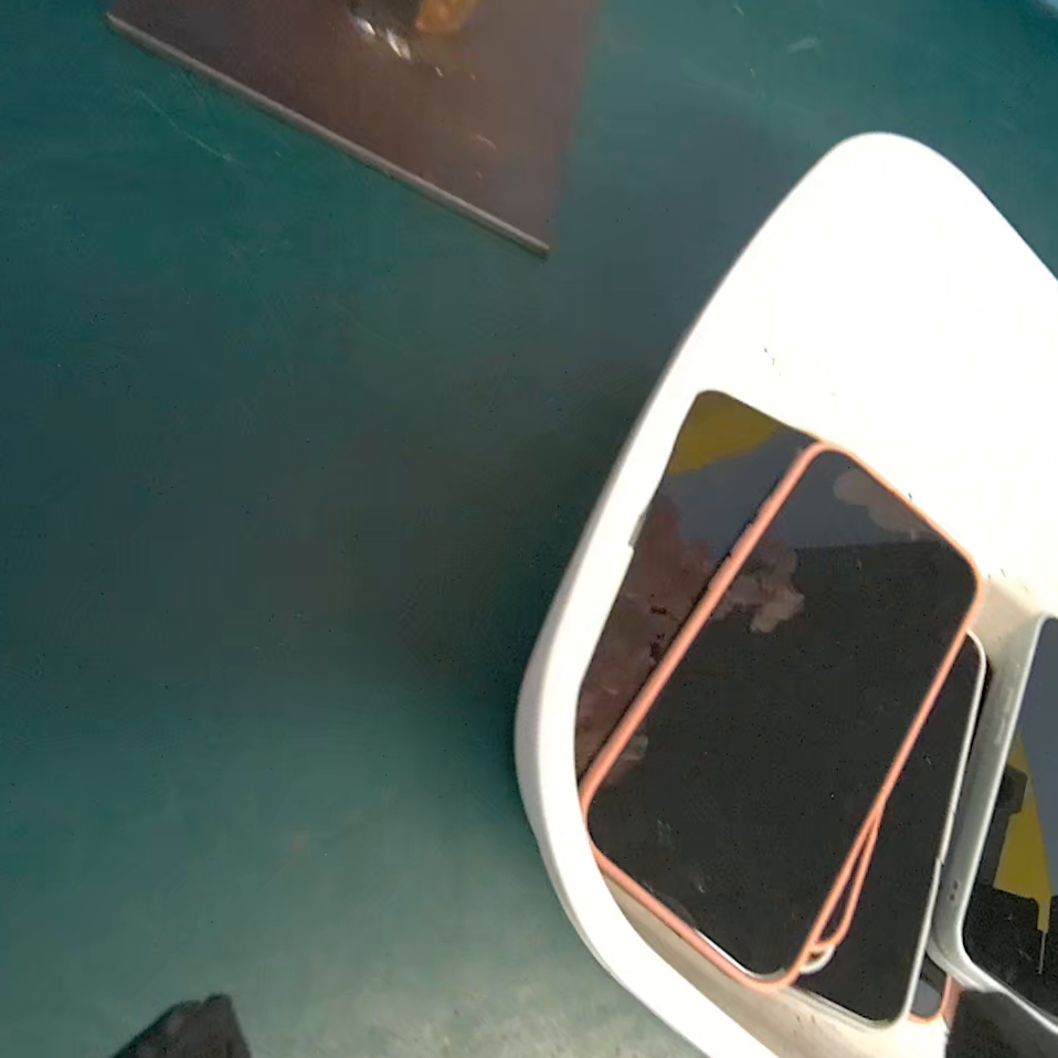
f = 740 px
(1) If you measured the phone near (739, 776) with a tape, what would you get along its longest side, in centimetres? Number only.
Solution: 15.7
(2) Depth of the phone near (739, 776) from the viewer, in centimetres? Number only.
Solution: 21.3
